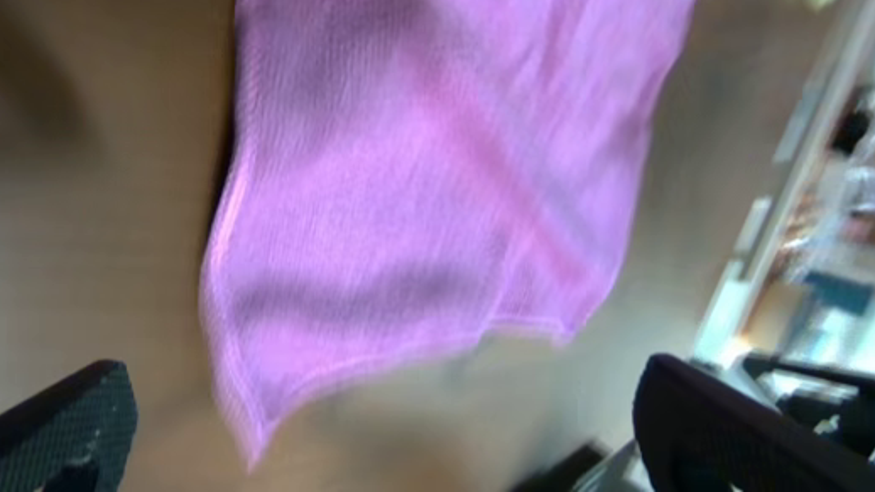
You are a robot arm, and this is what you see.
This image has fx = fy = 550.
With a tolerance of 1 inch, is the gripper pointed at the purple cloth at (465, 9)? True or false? False
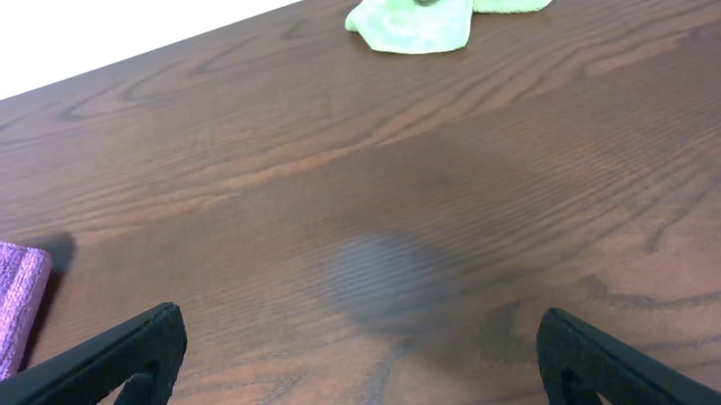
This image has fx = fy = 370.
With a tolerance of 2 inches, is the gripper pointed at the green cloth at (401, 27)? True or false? False
